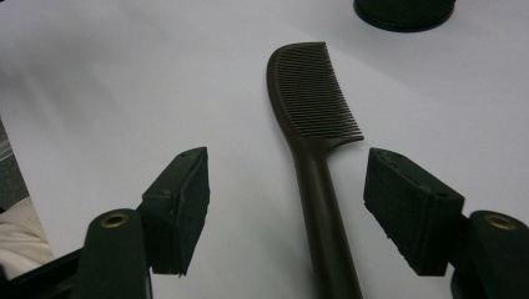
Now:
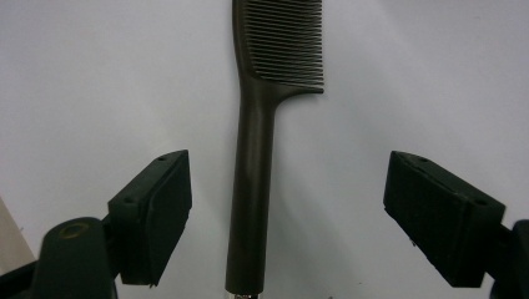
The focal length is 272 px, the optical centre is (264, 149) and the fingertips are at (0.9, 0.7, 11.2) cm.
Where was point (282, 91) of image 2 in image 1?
[328, 143]
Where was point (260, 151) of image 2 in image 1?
[324, 192]
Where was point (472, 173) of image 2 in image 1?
out of view
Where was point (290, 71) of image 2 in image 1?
[329, 128]
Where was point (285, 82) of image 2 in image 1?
[327, 136]
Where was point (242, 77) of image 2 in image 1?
[289, 139]
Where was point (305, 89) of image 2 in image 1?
[347, 138]
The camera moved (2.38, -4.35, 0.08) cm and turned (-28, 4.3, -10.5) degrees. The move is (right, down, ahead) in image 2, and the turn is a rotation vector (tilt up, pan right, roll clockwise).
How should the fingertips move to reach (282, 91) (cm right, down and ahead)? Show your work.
In image 1: (328, 143)
Lens distortion: small
Corrected for the turn = (328, 143) rotated by (28, -4.3, 10.5) degrees = (327, 11)
Disparity in y = 11 - 91 = -80 px
Pixels from centre = 11 - 149 = -138 px
Depth = (focal length · move down - pixels from centre · move ahead) / disparity = (272 · (-4.35) - (-138) · 0.08) / (-80) = (-1183.2 - (-11.04)) / (-80) = -1172.16 / (-80) = 14.7 cm
Right of the camera = (x - centre x) · depth / focal length = (282 - 264) · 14.7 / 272 = 1.0 cm
Down from the camera = (y - centre y) · depth / focal length = (91 - 149) · 14.7 / 272 = -3.1 cm
Offset = (right, down, depth) - fingertips = (1.0, -3.1, 14.7) - (0.9, 0.7, 11.2) = (0.1, -3.8, 3.5) cm
Would the fingertips close on that exact spot? no
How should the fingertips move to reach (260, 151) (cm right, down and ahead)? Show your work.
In image 1: (324, 192)
Lens distortion: small
Corrected for the turn = (324, 192) rotated by (28, -4.3, 10.5) degrees = (308, 65)
Disparity in y = 65 - 151 = -86 px
Pixels from centre = 65 - 149 = -84 px
Depth = (focal length · move down - pixels from centre · move ahead) / disparity = (272 · (-4.35) - (-84) · 0.08) / (-86) = (-1183.2 - (-6.72)) / (-86) = -1176.48 / (-86) = 13.7 cm
Right of the camera = (x - centre x) · depth / focal length = (260 - 264) · 13.7 / 272 = -0.2 cm
Down from the camera = (y - centre y) · depth / focal length = (151 - 149) · 13.7 / 272 = 0.1 cm
Offset = (right, down, depth) - fingertips = (-0.2, 0.1, 13.7) - (0.9, 0.7, 11.2) = (-1.1, -0.6, 2.5) cm
Would the fingertips close on that exact spot? no
